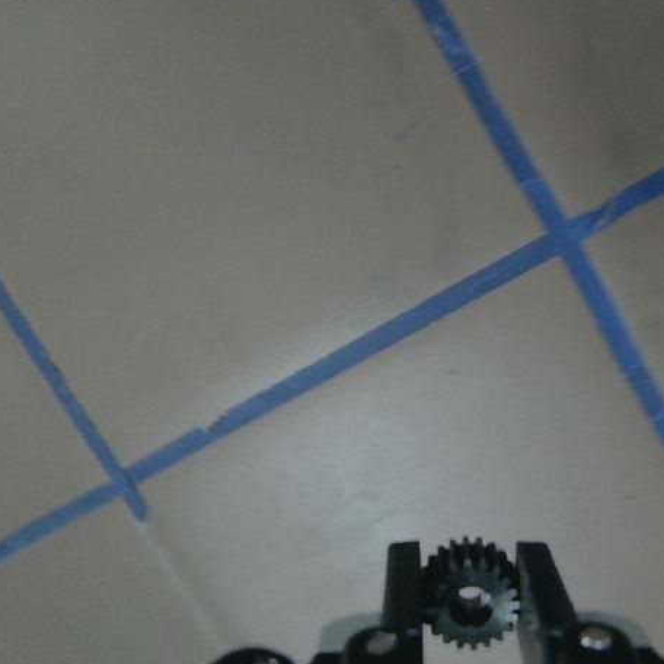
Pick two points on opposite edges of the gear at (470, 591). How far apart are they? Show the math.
Actual size ≈ 2.3 cm
Edge pixels: (468, 540), (474, 648)
Apparent size = √((474 − 468)² + (648 − 540)²) = 108 px
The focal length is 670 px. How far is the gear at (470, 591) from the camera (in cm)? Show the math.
Distance = focal length × actual size / apparent size = 670 × 2.3 / 108 = 14.3 cm
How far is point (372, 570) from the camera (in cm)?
32.4
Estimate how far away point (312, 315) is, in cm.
30.0
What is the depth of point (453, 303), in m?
0.289
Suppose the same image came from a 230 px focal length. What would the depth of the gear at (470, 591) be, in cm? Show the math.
Distance = focal length × actual size / apparent size = 230 × 2.3 / 108 = 4.9 cm
